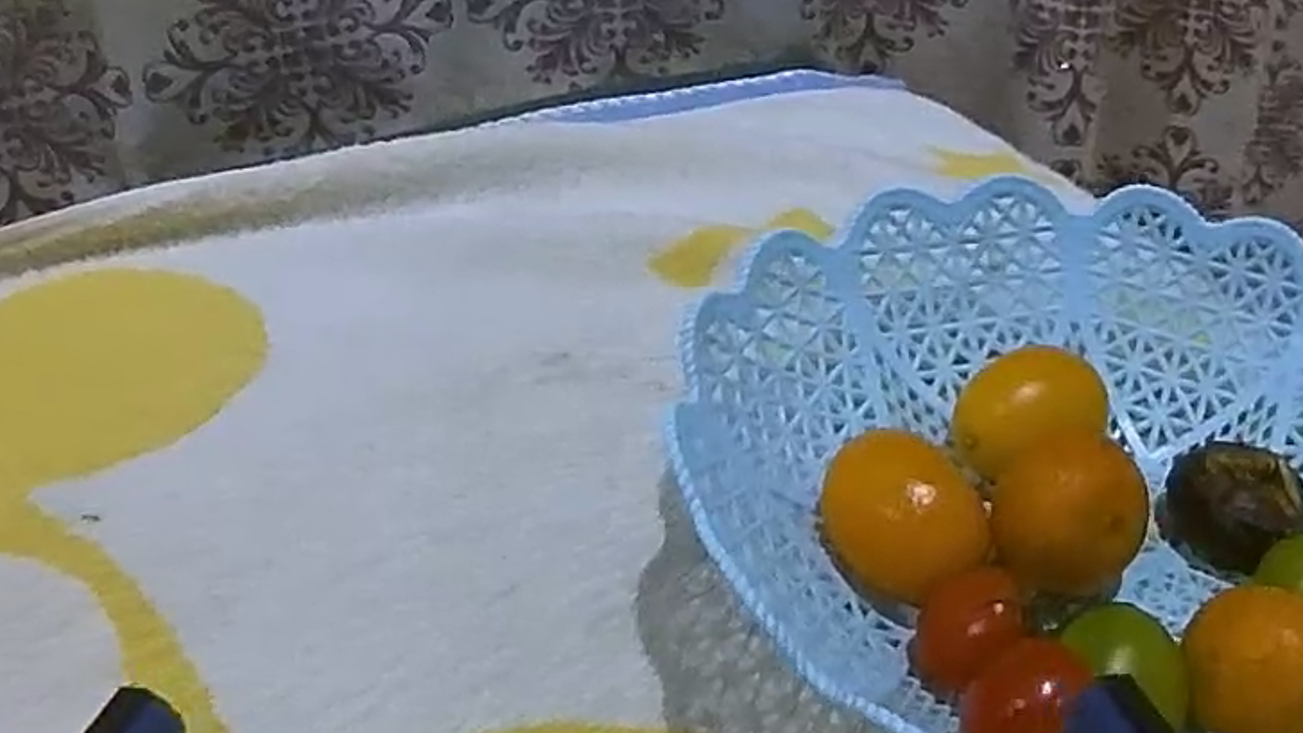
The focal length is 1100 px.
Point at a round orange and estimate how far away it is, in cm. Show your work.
Position in the image: (898, 511)
Endpoints: (836, 555), (961, 472)
Apparent size = sqrt((961 - 836)^2 + (555 - 472)^2) = 150 px
True size: about 3.4 cm
Depth = focal length * true size / apparent size = 1100 * 3.4 / 150 = 24.9 cm
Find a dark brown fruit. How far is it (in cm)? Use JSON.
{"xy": [1226, 495], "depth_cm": 24.0}
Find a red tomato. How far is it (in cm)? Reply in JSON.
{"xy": [1017, 705], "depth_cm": 17.6}
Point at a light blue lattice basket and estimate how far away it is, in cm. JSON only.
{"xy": [1217, 334], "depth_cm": 28.8}
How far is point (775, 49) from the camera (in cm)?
57.4
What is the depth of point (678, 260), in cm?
35.8
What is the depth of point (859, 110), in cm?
46.8
